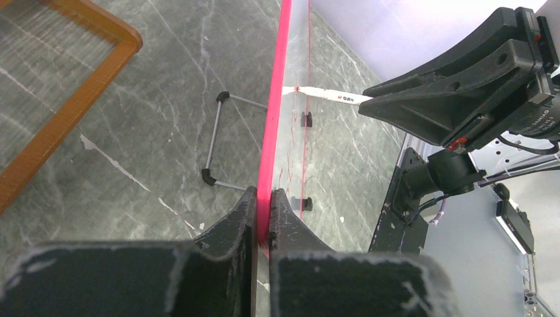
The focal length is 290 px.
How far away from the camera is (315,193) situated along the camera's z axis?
0.483 meters

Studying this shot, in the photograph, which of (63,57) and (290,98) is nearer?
(290,98)

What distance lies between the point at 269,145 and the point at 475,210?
835mm

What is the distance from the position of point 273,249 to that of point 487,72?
205mm

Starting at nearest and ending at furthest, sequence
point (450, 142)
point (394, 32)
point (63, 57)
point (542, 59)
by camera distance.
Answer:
point (542, 59) < point (450, 142) < point (63, 57) < point (394, 32)

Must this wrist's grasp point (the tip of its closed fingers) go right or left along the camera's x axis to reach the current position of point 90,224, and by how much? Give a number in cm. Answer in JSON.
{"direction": "left", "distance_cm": 19.4}

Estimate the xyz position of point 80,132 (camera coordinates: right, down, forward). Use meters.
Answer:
(-0.230, -0.032, 0.327)

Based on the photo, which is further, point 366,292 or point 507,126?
point 507,126

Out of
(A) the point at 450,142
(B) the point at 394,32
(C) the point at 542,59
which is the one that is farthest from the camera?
(B) the point at 394,32

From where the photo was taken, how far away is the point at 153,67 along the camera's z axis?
1.333ft

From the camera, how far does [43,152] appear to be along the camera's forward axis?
0.928 ft

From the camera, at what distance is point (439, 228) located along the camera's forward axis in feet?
2.095

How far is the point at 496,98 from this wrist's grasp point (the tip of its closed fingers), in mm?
180

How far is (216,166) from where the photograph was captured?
40.2 cm

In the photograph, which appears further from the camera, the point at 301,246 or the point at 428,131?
the point at 428,131

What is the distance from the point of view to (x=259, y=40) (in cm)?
54.8

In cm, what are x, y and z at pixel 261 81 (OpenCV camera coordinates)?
(-3.1, -14.1, 51.0)

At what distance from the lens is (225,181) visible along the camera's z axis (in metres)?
0.401

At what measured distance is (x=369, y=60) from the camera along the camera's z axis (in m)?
0.786

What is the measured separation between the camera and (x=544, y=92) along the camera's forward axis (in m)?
0.176

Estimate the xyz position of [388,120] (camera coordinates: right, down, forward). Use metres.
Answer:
(0.102, -0.037, 0.265)

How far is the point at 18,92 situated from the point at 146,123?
0.130 m

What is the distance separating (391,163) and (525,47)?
0.467 meters

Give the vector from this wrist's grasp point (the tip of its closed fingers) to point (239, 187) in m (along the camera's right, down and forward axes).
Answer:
(-0.051, 0.021, 0.257)

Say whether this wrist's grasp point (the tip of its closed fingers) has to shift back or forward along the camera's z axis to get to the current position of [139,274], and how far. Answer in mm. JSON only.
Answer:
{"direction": "back", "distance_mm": 117}

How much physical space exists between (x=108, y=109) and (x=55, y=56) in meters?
0.086

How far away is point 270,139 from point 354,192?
430 mm
